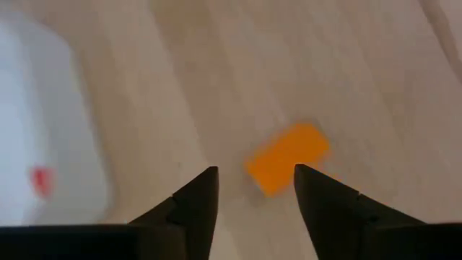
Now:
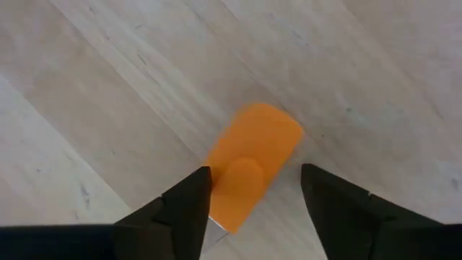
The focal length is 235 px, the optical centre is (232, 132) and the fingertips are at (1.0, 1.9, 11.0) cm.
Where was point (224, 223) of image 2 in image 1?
[263, 185]
